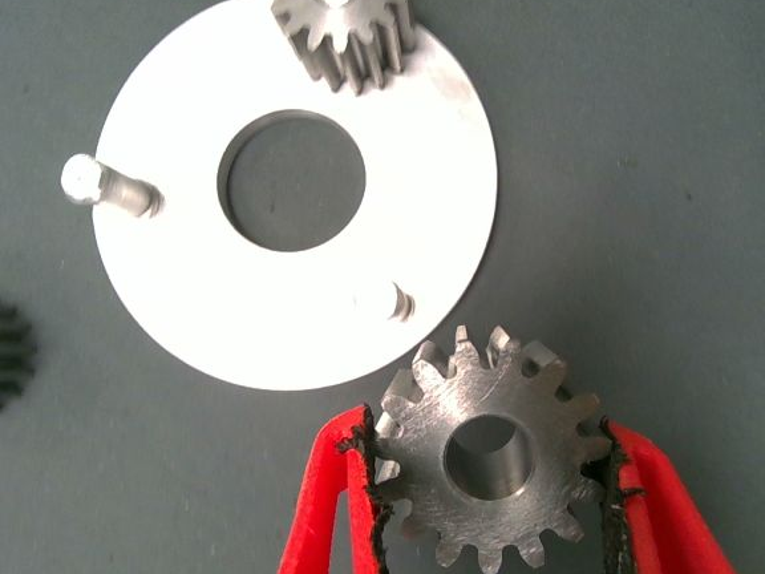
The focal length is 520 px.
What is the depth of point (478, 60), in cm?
17.7
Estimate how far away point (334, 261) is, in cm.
16.5
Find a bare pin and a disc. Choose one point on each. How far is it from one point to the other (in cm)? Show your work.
Bare pin: pixel (396, 302), depth ≈ 15.4 cm
Disc: pixel (179, 281), depth ≈ 16.6 cm
Difference across the image ≈ 7.1 cm
Depth difference = 16.6 − 15.4 = 1.2 cm
Total distance = √(difference across the image² + depth difference²) = √(7.1² + 1.2²) = 7.2 cm
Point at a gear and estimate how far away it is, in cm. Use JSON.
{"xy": [490, 464], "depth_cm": 9.5}
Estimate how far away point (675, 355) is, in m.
0.170
